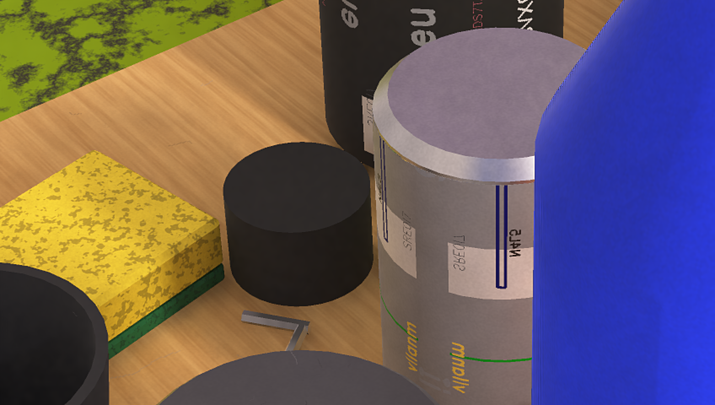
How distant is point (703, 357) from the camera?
327 mm

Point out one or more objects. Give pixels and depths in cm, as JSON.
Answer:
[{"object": "cap", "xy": [298, 224], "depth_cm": 66.6}]

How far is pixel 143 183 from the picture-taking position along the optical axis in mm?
694

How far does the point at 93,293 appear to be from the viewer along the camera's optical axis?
2.141 feet

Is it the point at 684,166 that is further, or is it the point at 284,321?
the point at 284,321

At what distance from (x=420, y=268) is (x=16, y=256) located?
159 mm

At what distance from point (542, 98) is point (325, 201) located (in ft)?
0.441

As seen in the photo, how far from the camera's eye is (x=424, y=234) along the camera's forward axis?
1.822 feet

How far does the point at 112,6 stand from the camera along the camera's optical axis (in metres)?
2.083

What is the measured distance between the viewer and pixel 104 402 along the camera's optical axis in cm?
51.4

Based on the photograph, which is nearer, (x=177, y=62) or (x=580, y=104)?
(x=580, y=104)

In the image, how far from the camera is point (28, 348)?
1.799 feet

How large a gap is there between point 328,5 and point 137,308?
0.390ft

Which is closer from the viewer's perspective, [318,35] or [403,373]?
[403,373]

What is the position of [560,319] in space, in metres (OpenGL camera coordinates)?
(0.033, -0.019, -0.351)

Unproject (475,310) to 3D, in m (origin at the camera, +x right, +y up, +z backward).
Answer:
(0.031, -0.028, -0.563)

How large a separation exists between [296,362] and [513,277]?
0.264ft

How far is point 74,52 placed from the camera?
2.024 metres
